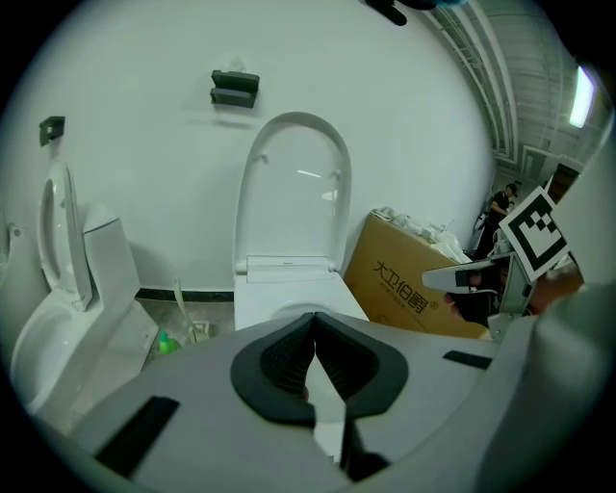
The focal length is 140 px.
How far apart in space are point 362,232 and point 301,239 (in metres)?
0.519

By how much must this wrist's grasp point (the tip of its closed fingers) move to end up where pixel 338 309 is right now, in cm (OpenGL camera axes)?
(7.8, -14.3, -30.1)

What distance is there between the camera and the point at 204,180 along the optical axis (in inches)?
19.04

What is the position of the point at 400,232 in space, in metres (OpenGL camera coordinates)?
(0.439, 0.058, -0.634)

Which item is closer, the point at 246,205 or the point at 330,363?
the point at 330,363

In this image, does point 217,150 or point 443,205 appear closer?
point 217,150

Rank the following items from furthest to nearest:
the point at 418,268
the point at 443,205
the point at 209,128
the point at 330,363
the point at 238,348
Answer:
the point at 443,205 > the point at 418,268 > the point at 209,128 > the point at 330,363 > the point at 238,348

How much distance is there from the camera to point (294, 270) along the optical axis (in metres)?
0.495

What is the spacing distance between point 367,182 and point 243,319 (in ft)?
2.715

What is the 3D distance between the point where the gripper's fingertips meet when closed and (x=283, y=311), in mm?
321

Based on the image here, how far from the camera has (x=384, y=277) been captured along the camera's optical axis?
0.708 m

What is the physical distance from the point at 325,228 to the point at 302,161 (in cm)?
25.0

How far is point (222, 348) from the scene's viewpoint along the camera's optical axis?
0.194ft

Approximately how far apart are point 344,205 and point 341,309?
0.354 meters

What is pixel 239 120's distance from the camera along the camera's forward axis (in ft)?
1.392

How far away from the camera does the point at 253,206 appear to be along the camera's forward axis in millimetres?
421

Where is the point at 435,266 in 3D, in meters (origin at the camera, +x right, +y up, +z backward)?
(0.501, -0.087, -0.471)

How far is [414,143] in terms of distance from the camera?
701mm

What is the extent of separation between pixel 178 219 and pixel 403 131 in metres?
1.263

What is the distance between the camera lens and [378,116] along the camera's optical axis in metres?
0.561

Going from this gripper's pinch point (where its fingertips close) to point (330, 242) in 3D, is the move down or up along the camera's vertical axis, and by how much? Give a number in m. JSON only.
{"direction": "up", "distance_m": 0.062}

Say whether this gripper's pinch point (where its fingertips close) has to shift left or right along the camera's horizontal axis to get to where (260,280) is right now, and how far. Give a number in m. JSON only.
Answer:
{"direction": "left", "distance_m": 0.158}

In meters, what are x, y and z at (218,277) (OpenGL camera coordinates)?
(-0.501, -0.183, -0.709)

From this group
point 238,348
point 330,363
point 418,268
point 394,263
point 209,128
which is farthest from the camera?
point 394,263

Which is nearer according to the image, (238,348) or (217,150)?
(238,348)

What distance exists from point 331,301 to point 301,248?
0.212 metres

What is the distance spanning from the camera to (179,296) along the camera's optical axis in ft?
1.243
